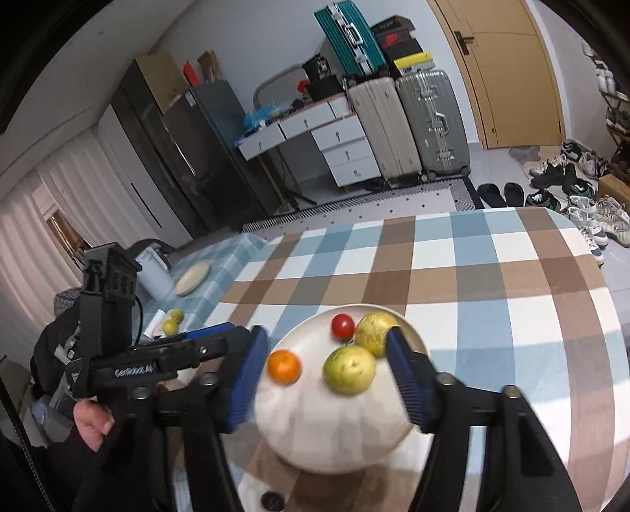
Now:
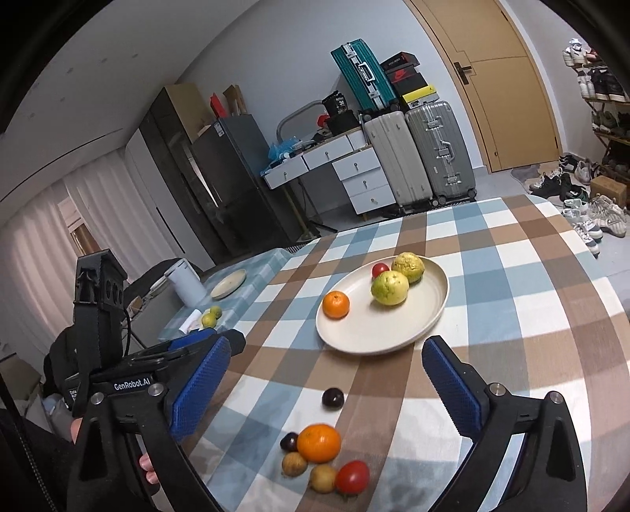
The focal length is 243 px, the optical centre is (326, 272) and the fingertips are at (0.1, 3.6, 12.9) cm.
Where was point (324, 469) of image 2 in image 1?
out of view
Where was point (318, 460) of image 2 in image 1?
out of view
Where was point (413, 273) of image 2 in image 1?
[382, 349]
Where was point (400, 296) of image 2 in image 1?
[361, 388]
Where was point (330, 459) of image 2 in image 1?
out of view
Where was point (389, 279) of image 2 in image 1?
[346, 367]
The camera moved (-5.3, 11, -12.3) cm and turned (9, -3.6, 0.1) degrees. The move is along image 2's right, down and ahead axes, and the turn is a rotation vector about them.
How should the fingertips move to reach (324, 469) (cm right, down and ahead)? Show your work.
Match in image 1: out of view, so can't triangulate
Estimated depth ≈ 16.2 cm
Right of the camera ≈ -0.1 cm
Down from the camera ≈ 17.4 cm
From the fingertips = (right, down, depth) - fingertips = (-0.1, 17.4, 16.2) - (0.1, 3.6, 12.9) = (-0.2, 13.8, 3.3) cm
If I closed now, would that point be between the fingertips? no
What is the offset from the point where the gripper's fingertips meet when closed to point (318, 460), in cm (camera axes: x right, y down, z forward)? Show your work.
Match in image 1: out of view, so can't triangulate
Estimated depth ≈ 17.5 cm
Right of the camera ≈ -0.7 cm
Down from the camera ≈ 17.5 cm
From the fingertips = (right, down, depth) - fingertips = (-0.7, 17.5, 17.5) - (0.1, 3.6, 12.9) = (-0.8, 13.9, 4.6) cm
If I closed now, would that point be between the fingertips? no
